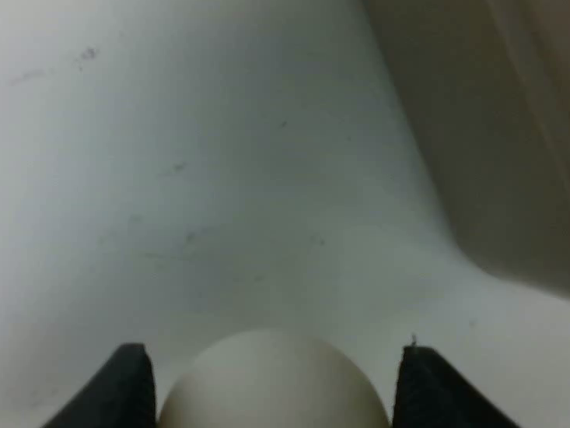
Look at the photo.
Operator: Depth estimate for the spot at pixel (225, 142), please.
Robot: 14.7 cm.
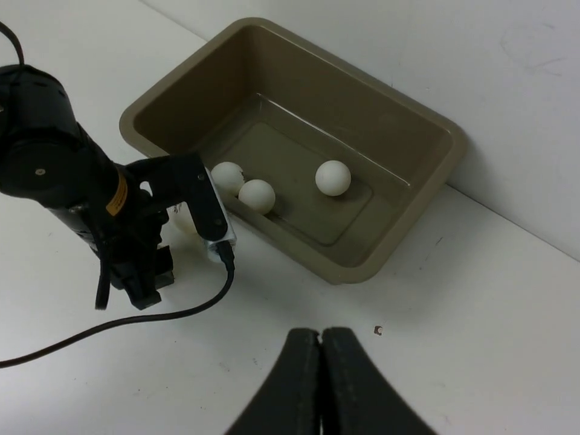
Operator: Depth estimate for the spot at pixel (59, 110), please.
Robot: 34.0 cm.
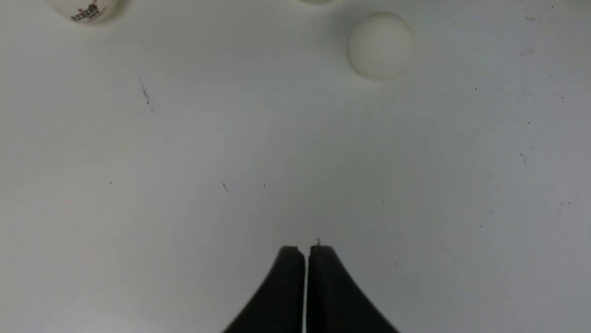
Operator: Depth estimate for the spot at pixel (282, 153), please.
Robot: 27.3 cm.
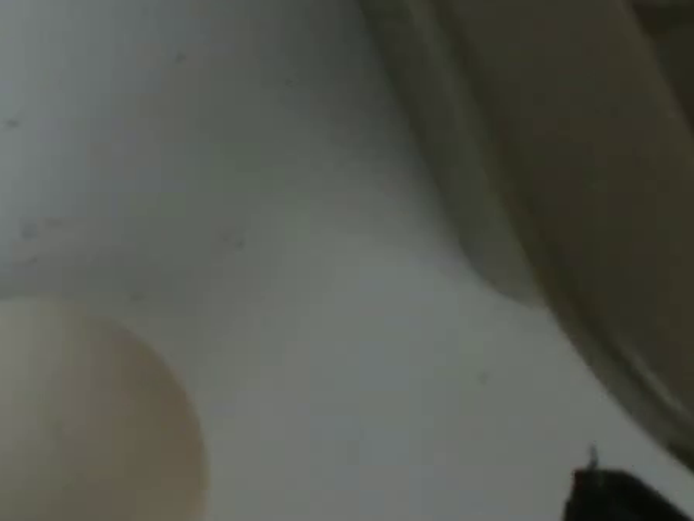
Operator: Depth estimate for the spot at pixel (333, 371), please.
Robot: 18.9 cm.
